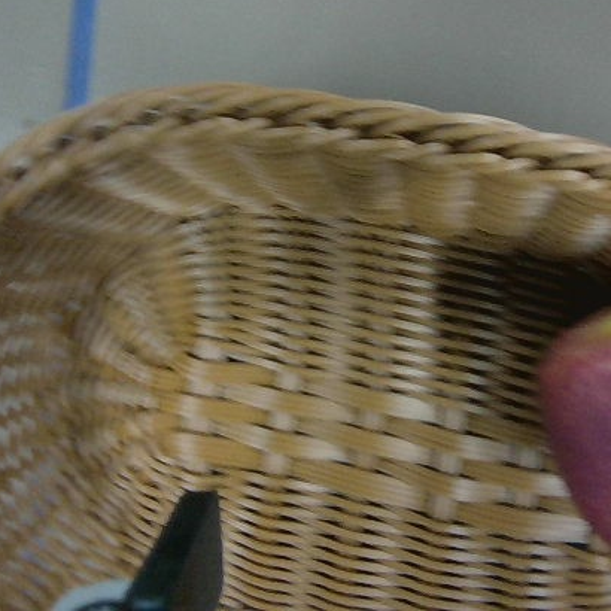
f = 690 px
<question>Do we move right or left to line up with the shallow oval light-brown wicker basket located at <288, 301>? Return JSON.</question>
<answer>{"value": "left"}</answer>
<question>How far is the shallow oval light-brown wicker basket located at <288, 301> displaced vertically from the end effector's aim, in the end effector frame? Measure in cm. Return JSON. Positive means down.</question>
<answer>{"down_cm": -2.9}</answer>
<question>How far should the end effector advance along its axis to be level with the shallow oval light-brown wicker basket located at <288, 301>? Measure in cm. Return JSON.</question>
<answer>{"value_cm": 10.2}</answer>
